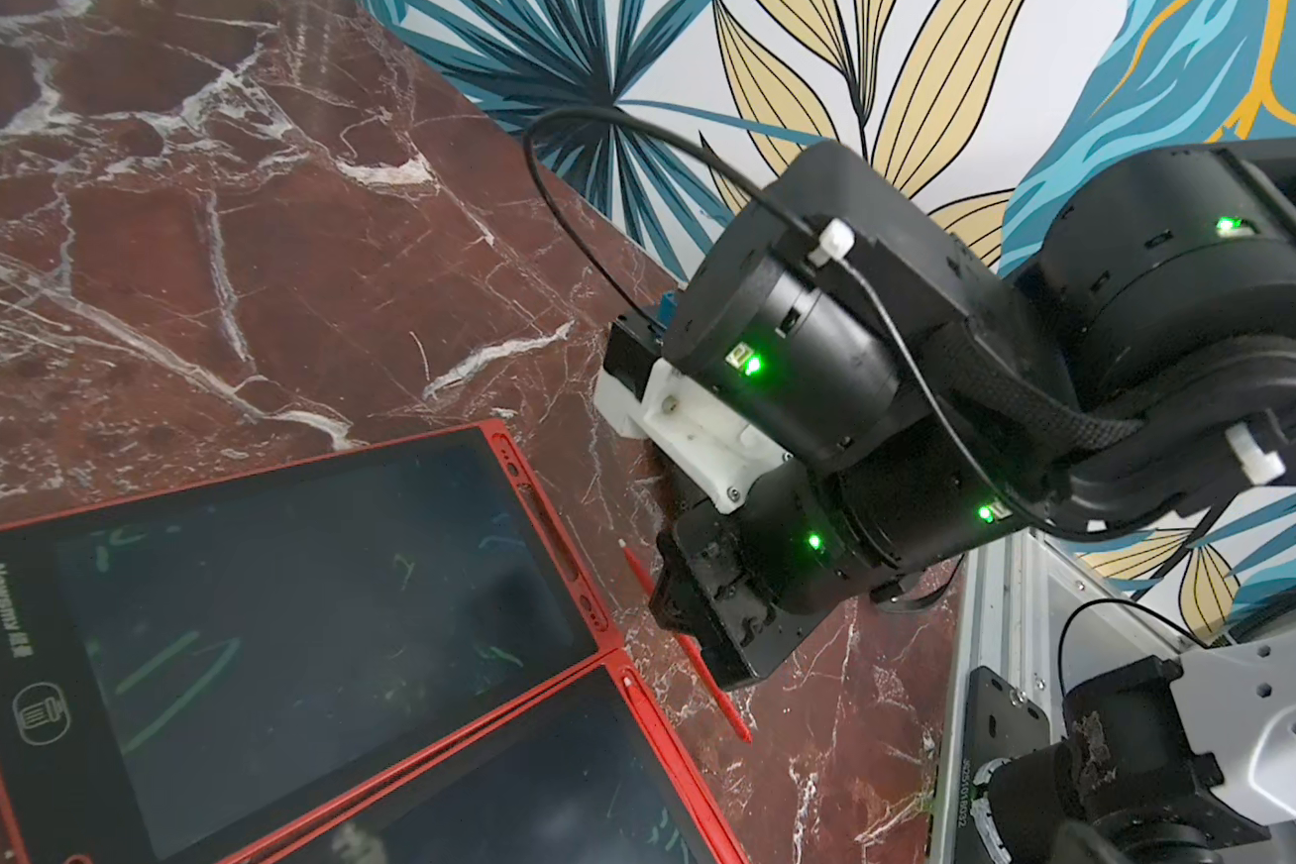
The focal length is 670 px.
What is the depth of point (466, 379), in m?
0.398
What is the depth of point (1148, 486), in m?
0.163
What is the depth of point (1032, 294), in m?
0.197
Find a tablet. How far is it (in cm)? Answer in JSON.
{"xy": [227, 647], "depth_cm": 26.3}
